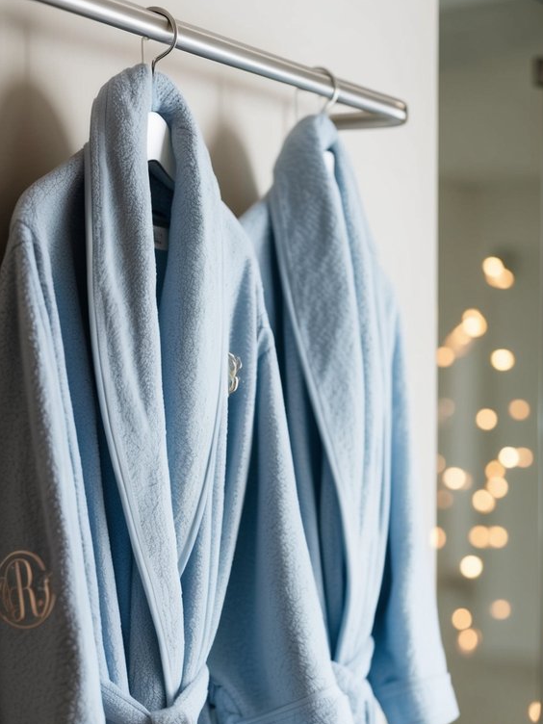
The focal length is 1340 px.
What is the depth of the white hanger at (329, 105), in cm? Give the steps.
Edges: (323, 66), (333, 174)
Actual span ~ 13.4 cm
Span in pixels = sqrt((333 - 323)**2 + (174 - 66)**2) = 108 px
Distance from the camera = focal length * actual span / span in pixels = 1340 * 13.4 / 108 = 166.3 cm
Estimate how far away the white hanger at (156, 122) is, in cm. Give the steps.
Edges: (162, 8), (162, 170)
Actual span ~ 17.4 cm
Span in pixels = 170 - 8 = 162 px
Distance from the camera = focal length * actual span / span in pixels = 1340 * 17.4 / 162 = 143.9 cm
